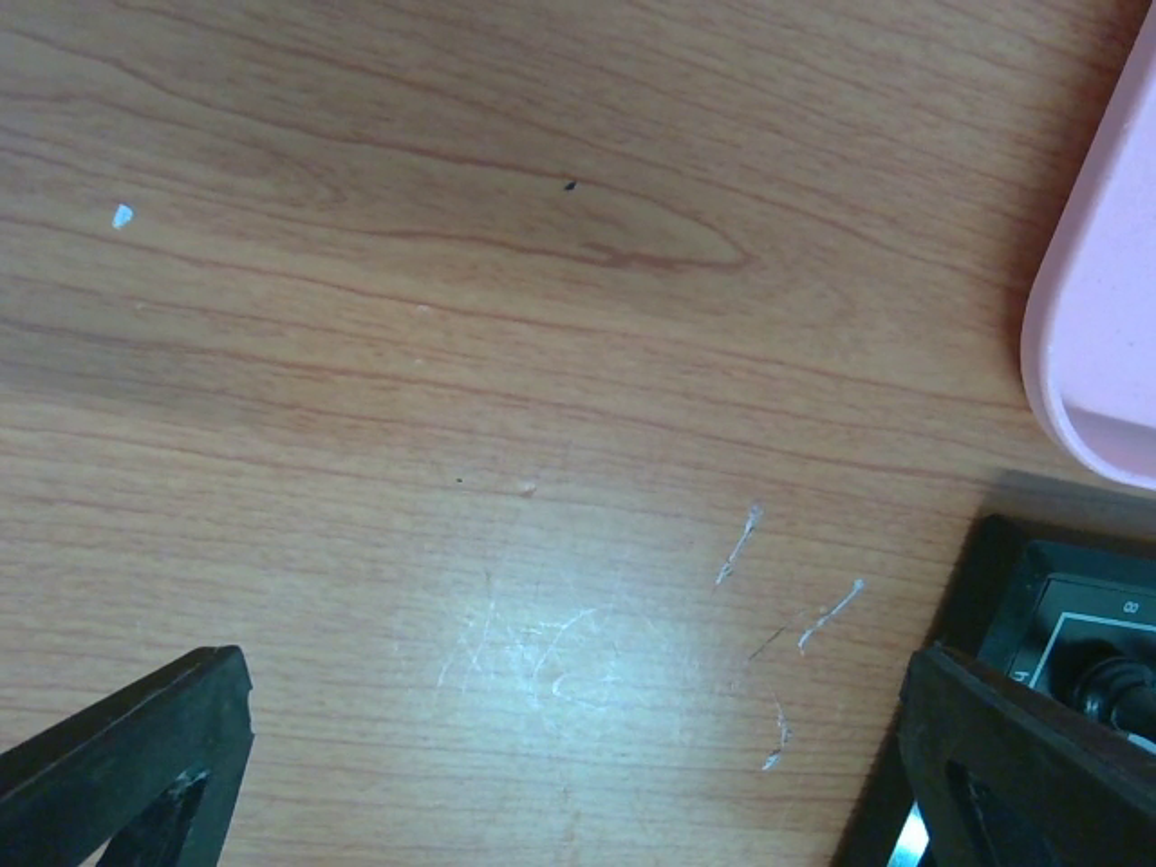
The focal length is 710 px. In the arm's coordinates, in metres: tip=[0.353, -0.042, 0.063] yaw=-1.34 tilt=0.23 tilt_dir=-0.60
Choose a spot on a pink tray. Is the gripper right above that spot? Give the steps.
Pink tray: pixel (1090, 326)
Going straight down, the gripper lands at: (533, 540)
Offset right in the picture ≈ 0.117 m
Offset up in the picture ≈ 0.041 m
Picture right, in the arm's axes = (cos(yaw), sin(yaw)) = (cos(-1.34), sin(-1.34)) = (0.229, -0.973)
Picture up, in the arm's axes = (-sin(yaw), cos(yaw)) = (0.973, 0.229)
Move = offset right × picture right + offset up × picture up = 0.117 × (0.229, -0.973) + 0.041 × (0.973, 0.229) = (0.067, -0.104) m
Goal = tip + move = (0.353, -0.042) + (0.067, -0.104) = (0.420, -0.146) m
Length of the move = √(0.067² + (-0.104)²) = 0.124 m
Lined up (within 0.02 m)? 0.124 ≥ 0.02, so no
